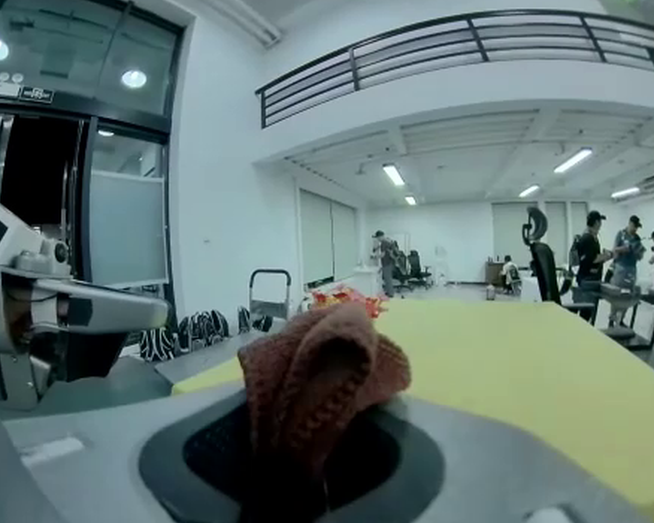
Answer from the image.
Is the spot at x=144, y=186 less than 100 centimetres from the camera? Nope.
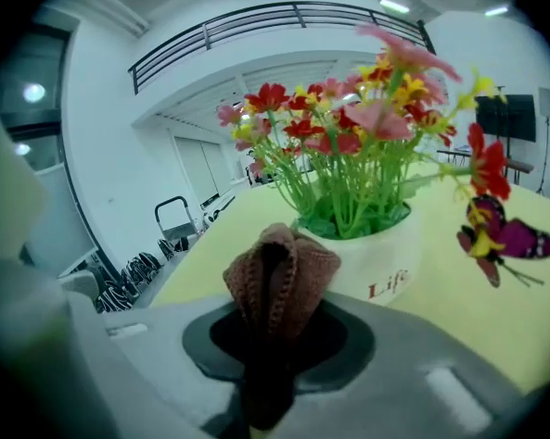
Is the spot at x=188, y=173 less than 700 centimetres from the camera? Yep.
